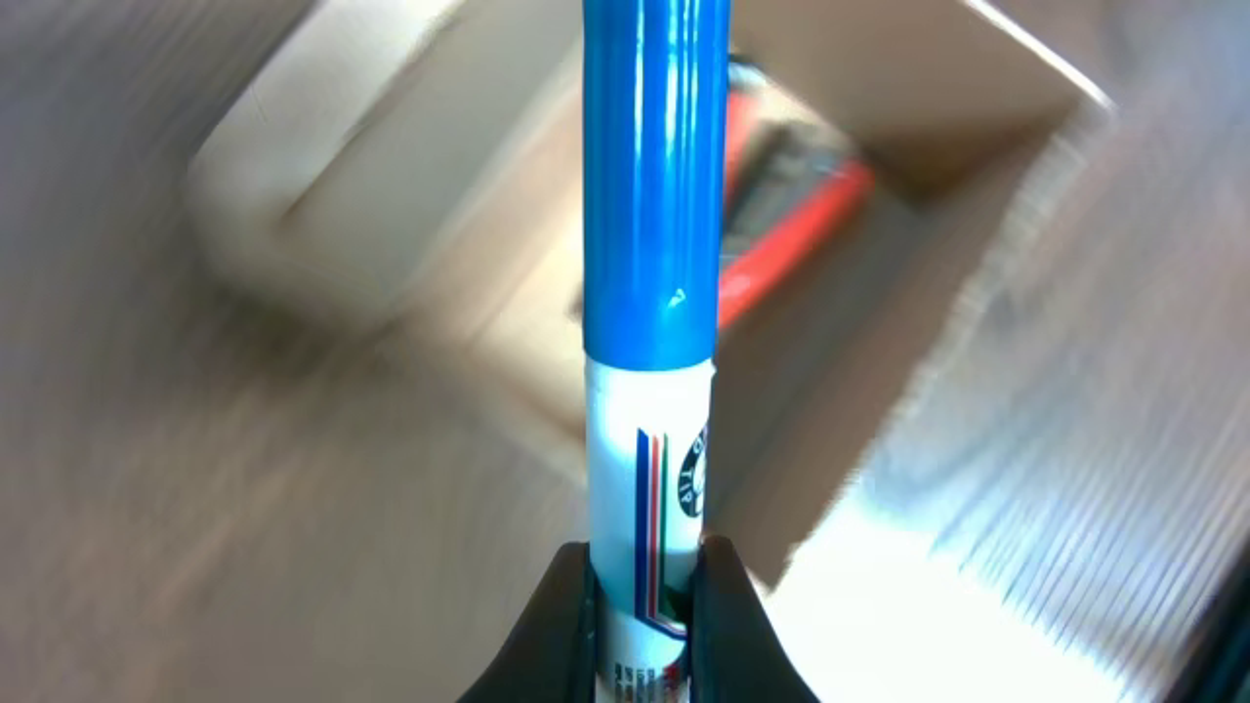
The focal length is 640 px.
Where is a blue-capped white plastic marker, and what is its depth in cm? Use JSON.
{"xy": [657, 40], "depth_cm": 6.4}
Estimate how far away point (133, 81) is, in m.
0.276
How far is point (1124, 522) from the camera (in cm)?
29.4
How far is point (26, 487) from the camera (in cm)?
26.2
